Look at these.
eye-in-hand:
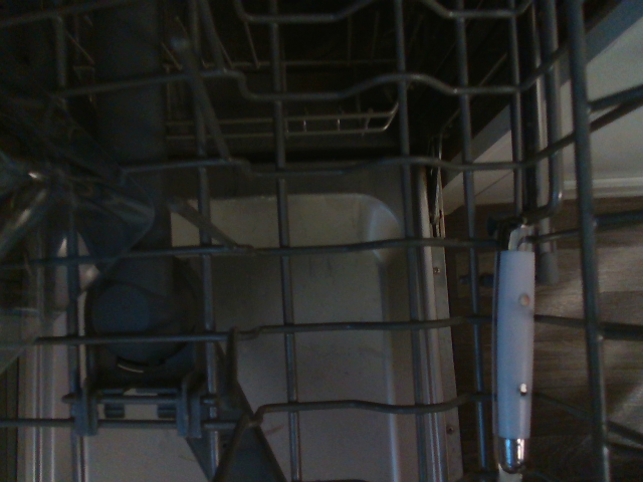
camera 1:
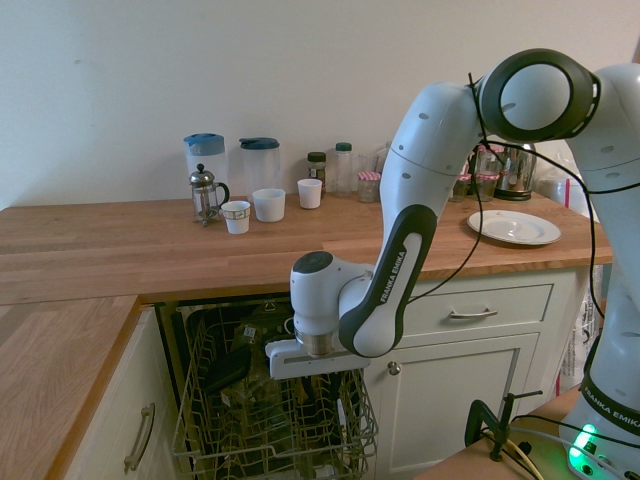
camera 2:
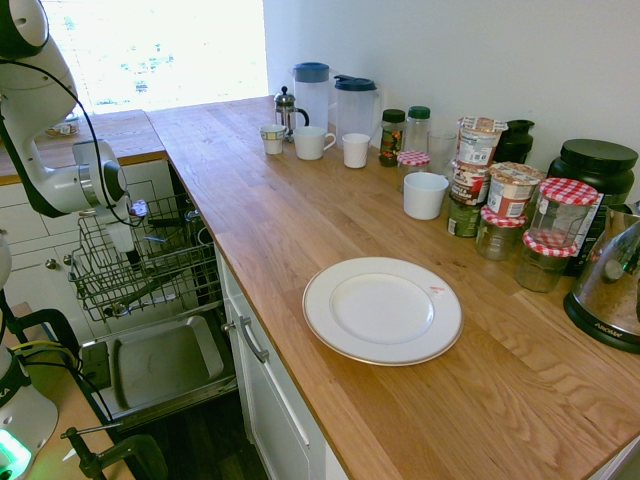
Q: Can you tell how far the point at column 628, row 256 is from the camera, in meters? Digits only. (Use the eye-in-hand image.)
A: 1.076
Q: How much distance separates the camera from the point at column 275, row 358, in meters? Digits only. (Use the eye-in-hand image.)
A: 0.492
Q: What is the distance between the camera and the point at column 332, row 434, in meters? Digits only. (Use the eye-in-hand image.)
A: 0.472
